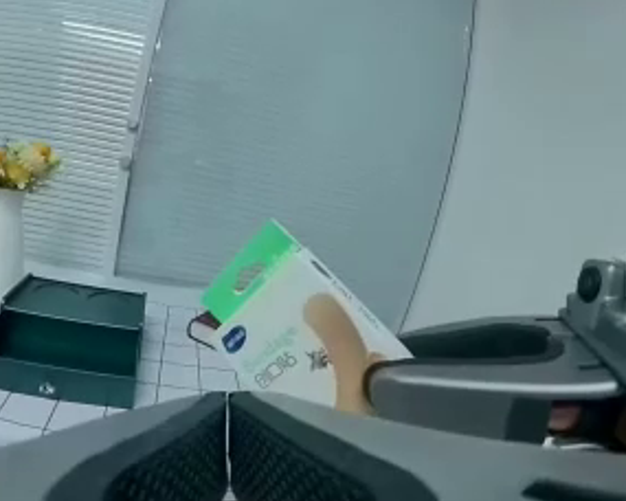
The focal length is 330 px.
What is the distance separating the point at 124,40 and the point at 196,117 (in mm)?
300

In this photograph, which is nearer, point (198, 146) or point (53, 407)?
point (53, 407)

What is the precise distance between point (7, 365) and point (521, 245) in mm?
1264

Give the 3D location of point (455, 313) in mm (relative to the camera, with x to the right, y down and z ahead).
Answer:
(500, 216, 1164)

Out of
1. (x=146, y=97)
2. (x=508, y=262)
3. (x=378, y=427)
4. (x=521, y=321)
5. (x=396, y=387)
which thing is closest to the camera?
(x=378, y=427)

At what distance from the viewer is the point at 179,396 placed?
465 millimetres

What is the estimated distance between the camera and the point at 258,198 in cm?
96.7

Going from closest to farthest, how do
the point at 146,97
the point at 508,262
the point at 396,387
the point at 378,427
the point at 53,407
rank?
the point at 378,427, the point at 396,387, the point at 53,407, the point at 146,97, the point at 508,262

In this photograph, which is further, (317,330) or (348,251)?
(348,251)

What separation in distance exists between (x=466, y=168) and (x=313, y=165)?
0.580 metres

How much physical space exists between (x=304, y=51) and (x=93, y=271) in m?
0.909

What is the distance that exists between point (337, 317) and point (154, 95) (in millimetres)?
876

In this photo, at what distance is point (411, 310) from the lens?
1314 millimetres

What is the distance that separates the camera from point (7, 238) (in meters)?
0.483

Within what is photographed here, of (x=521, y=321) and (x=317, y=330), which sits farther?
(x=521, y=321)

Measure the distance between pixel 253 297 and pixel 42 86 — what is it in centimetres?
94.3

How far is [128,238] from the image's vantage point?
0.837 meters

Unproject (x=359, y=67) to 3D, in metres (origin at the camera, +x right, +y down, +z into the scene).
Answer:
(0.168, -0.575, 0.992)

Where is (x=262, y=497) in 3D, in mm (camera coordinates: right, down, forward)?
(-11, 74, 86)

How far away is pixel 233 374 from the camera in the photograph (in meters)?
0.575

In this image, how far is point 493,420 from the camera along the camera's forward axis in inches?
4.77

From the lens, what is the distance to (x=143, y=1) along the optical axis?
2.249 ft

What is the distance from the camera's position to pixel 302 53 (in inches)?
35.76
